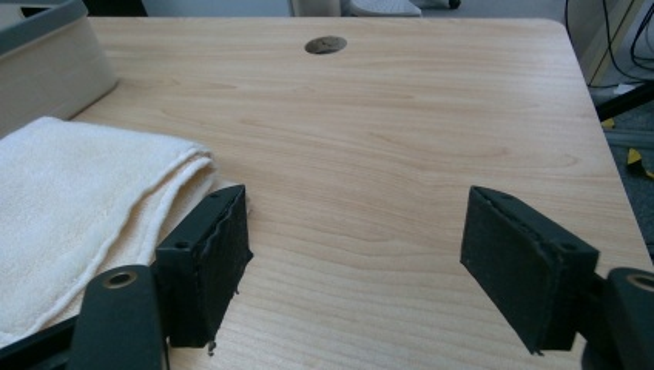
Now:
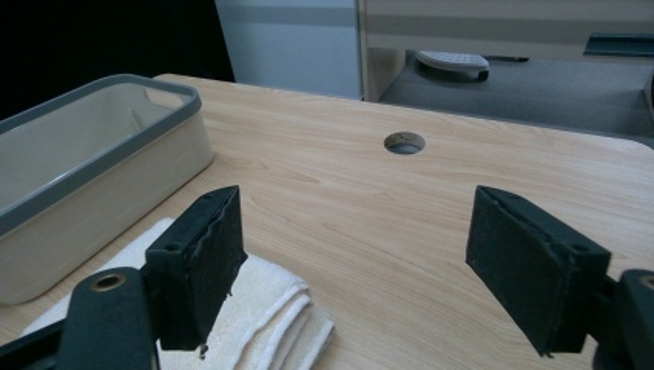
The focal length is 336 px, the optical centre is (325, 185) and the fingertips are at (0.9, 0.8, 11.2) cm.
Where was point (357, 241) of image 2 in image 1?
[276, 129]
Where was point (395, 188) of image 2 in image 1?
[316, 82]
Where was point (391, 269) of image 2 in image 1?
[312, 146]
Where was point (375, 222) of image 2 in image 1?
[296, 112]
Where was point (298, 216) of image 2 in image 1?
[213, 118]
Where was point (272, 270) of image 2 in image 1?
[166, 139]
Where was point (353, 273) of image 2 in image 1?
[272, 156]
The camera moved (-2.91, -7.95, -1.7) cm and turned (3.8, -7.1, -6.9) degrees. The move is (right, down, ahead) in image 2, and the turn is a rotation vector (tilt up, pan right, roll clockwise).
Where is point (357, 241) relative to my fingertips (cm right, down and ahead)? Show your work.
Match in image 1: (276, 129)
Lens distortion: small
With the camera's turn undone = (276, 129) rotated by (-3.8, 7.1, 6.9) degrees = (324, 149)
Disparity in y = 149 - 241 = -92 px
Pixels from centre = 149 - 185 = -36 px
Depth = (focal length × move down - pixels from centre × move ahead) / disparity = (336 × (-7.95) - (-36) × (-1.7)) / (-92) = (-2671.2 - 61.2) / (-92) = -2732.4 / (-92) = 29.7 cm
Right of the camera = (x - centre x) × depth / focal length = (357 - 325) × 29.7 / 336 = 2.8 cm
Down from the camera = (y - centre y) × depth / focal length = (241 - 185) × 29.7 / 336 = 5.0 cm
From the fingertips = (right, down, depth) - fingertips = (2.8, 5.0, 29.7) - (0.9, 0.8, 11.2) = (1.9, 4.2, 18.5) cm
Between the fingers? no
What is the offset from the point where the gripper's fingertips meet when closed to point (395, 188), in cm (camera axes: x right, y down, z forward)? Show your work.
Match in image 1: (316, 82)
Lens distortion: small
With the camera's turn undone = (316, 82) rotated by (-3.8, 7.1, 6.9) degrees = (368, 107)
Disparity in y = 107 - 188 = -81 px
Pixels from centre = 107 - 185 = -78 px
Depth = (focal length × move down - pixels from centre × move ahead) / disparity = (336 × (-7.95) - (-78) × (-1.7)) / (-81) = (-2671.2 - 132.6) / (-81) = -2803.8 / (-81) = 34.6 cm
Right of the camera = (x - centre x) × depth / focal length = (395 - 325) × 34.6 / 336 = 7.2 cm
Down from the camera = (y - centre y) × depth / focal length = (188 - 185) × 34.6 / 336 = 0.3 cm
From the fingertips = (right, down, depth) - fingertips = (7.2, 0.3, 34.6) - (0.9, 0.8, 11.2) = (6.3, -0.5, 23.4) cm
Between the fingers? no
